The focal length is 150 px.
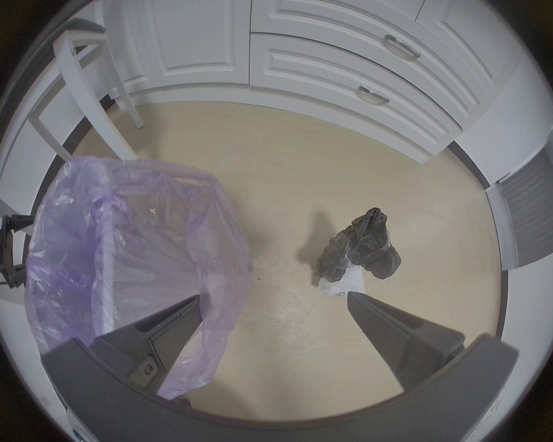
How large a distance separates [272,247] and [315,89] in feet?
1.633

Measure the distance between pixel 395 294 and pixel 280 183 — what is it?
1.366 ft

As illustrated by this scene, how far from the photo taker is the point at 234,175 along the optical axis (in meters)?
0.360

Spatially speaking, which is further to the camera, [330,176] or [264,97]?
[264,97]

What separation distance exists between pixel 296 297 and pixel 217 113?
615 millimetres

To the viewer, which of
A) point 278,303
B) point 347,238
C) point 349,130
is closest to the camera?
point 347,238

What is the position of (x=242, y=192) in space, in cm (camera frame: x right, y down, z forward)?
(-7.9, -6.8, 34.7)

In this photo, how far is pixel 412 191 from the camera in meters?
0.427

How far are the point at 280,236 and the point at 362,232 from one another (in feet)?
0.568

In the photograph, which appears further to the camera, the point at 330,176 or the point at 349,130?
the point at 349,130

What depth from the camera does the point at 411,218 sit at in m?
0.384

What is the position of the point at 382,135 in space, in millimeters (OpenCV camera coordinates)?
(413, -335, 457)

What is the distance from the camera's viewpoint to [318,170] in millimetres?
394

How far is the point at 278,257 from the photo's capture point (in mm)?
305

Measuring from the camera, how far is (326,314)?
0.273 m

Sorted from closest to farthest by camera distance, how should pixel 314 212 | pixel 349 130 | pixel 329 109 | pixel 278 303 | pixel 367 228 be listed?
pixel 367 228, pixel 278 303, pixel 314 212, pixel 329 109, pixel 349 130

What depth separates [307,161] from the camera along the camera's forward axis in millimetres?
402

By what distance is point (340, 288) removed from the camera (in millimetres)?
246

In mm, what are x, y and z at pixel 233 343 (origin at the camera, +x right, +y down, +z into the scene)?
(-84, 240, 236)

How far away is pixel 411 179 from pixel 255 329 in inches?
28.02

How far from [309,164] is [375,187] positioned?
0.724 ft

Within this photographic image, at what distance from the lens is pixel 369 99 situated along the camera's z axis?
34.8 centimetres

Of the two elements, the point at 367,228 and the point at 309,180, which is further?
the point at 309,180
